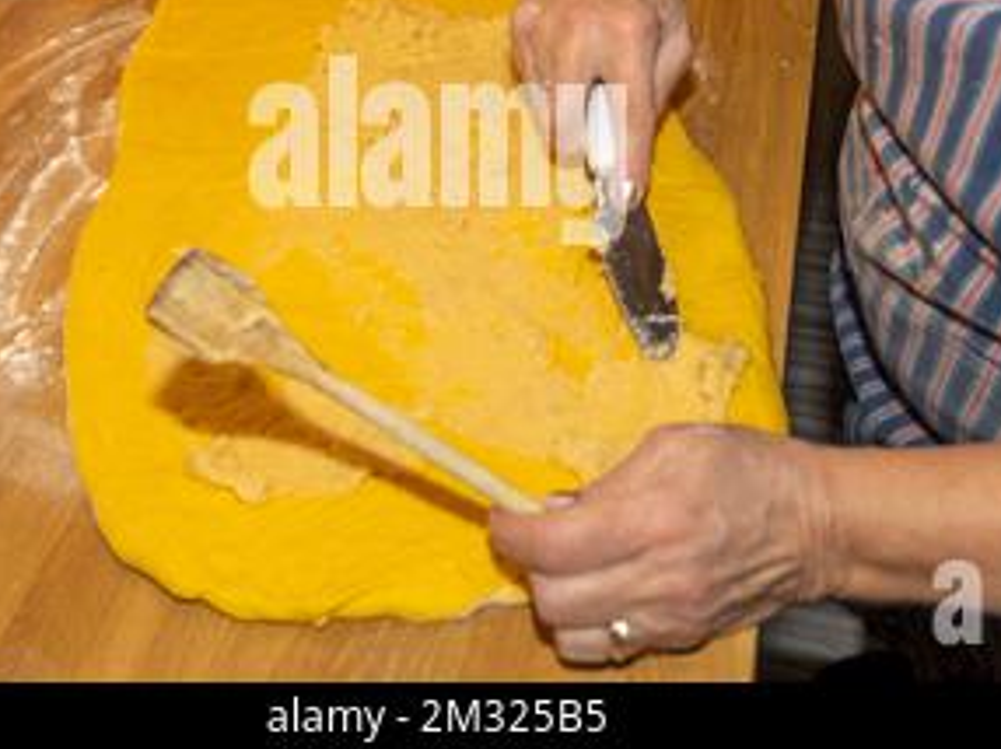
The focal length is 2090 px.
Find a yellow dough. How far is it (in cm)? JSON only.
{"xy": [369, 274], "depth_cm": 122.2}
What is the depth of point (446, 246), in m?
1.230
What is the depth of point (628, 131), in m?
1.206
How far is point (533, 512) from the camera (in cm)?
100.4
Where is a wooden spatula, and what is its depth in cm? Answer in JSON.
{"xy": [264, 341], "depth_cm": 99.6}
